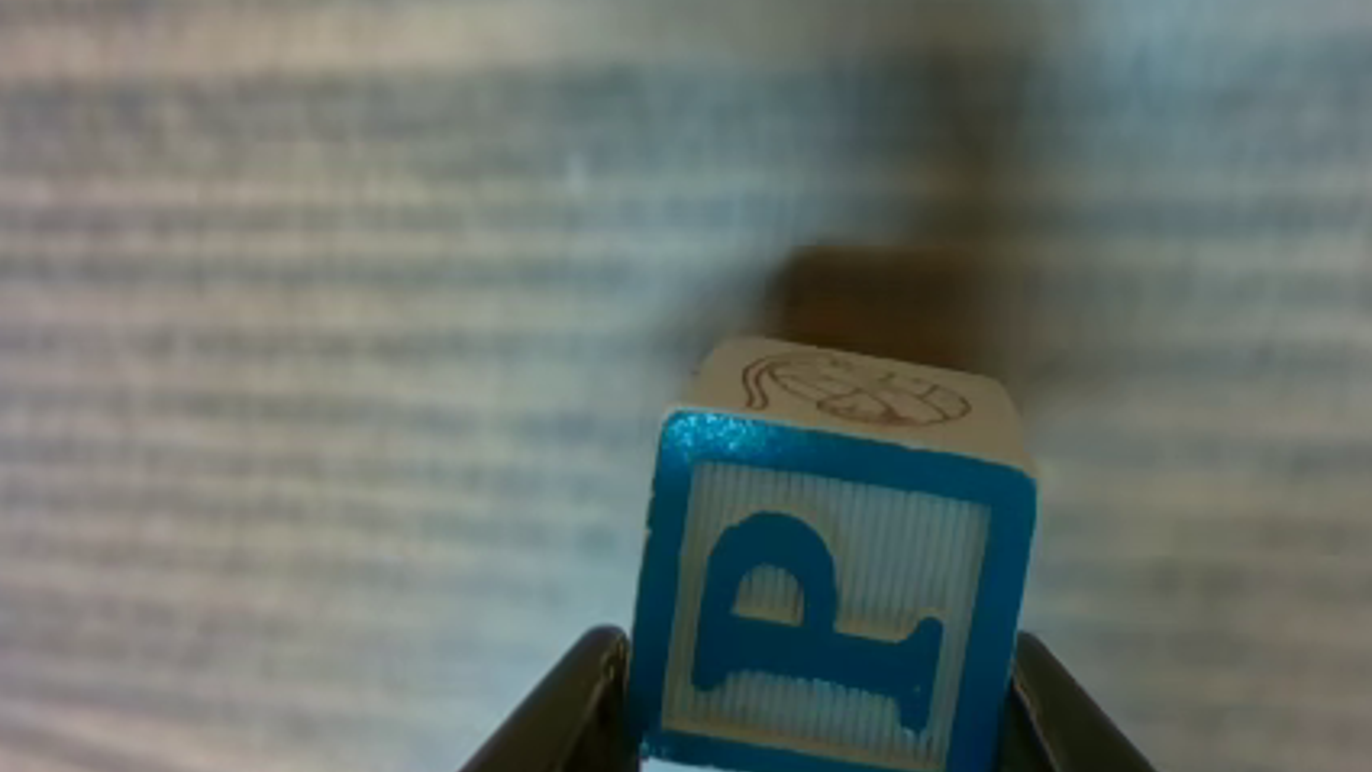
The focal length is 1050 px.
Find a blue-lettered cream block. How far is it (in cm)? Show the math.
Location: (840, 486)
Edge pixels: (647, 539), (1020, 603)
Size in the image = √((1020 − 647)² + (603 − 539)²) = 378 px
Physical size ≈ 2.8 cm
Depth = focal length × physical size ÷ size in the image = 1050 × 2.8 ÷ 378 = 7.8 cm
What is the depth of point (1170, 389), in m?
0.12
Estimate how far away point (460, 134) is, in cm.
12.0
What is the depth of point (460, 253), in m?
0.12
